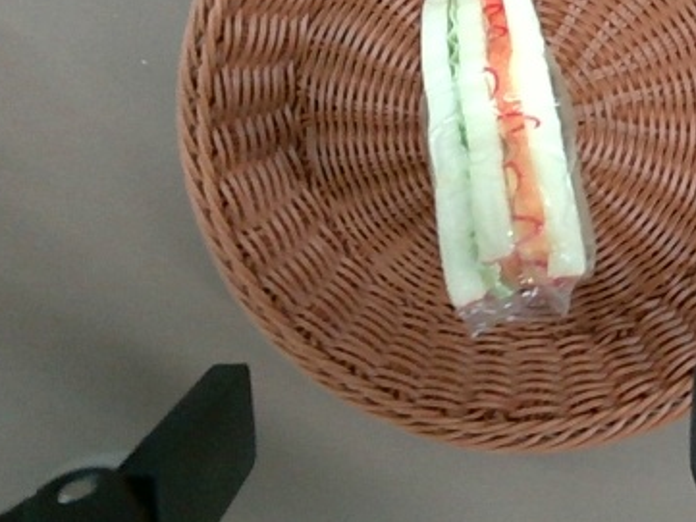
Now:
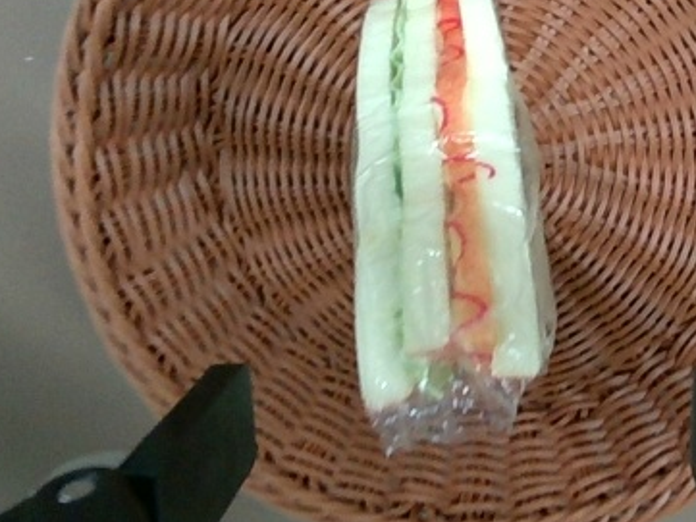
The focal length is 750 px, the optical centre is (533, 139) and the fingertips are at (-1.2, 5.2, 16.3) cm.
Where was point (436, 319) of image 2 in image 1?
[503, 234]
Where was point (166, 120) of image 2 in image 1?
[263, 104]
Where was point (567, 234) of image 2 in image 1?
[600, 180]
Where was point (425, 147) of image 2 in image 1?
[482, 107]
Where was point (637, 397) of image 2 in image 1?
[667, 316]
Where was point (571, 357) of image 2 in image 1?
[610, 285]
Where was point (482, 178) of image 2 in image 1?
[530, 127]
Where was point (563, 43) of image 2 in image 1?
[588, 19]
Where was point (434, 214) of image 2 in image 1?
[494, 157]
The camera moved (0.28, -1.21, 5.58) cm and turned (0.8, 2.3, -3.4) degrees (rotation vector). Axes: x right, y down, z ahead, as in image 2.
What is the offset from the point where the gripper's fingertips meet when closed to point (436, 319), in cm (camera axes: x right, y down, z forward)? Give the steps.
Same point in image 1: (503, 234)
Lens distortion: small
With the camera's turn undone = (503, 234) rotated by (-0.8, -2.3, 3.4) degrees = (467, 242)
Parallax in y = 242 − 319 = -77 px
Pixels from centre = 242 − 139 = 103 px
Depth = (focal length × move down − pixels from centre × move ahead) ÷ parallax = (750 × (-1.21) − 103 × 5.58) ÷ (-77) = (-907.5 − 574.74) ÷ (-77) = -1482.24 ÷ (-77) = 19.2 cm
Right of the camera = (x − centre x) × depth ÷ focal length = (436 − 533) × 19.2 ÷ 750 = -2.5 cm
Down from the camera = (y − centre y) × depth ÷ focal length = (319 − 139) × 19.2 ÷ 750 = 4.6 cm
From the fingertips = (right, down, depth) − fingertips = (-2.5, 4.6, 19.2) − (-1.2, 5.2, 16.3) = (-1.3, -0.6, 2.9) cm
Between the fingers? no
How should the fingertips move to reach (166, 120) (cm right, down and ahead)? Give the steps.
Same point in image 1: (263, 104)
Lens distortion: small
With the camera's turn undone = (263, 104) rotated by (-0.8, -2.3, 3.4) degrees = (231, 97)
Parallax in x = 231 − 166 = 65 px
Pixels from centre = 231 − 533 = -302 px
Depth = (focal length × move right − pixels from centre × move ahead) ÷ parallax = (750 × 0.28 − (-302) × 5.58) ÷ 65 = (210 − (-1685.16)) ÷ 65 = 1895.16 ÷ 65 = 29.2 cm
Right of the camera = (x − centre x) × depth ÷ focal length = (166 − 533) × 29.2 ÷ 750 = -14.3 cm
Down from the camera = (y − centre y) × depth ÷ focal length = (120 − 139) × 29.2 ÷ 750 = -0.7 cm
From the fingertips = (right, down, depth) − fingertips = (-14.3, -0.7, 29.2) − (-1.2, 5.2, 16.3) = (-13.1, -5.9, 12.9) cm
Between the fingers? no
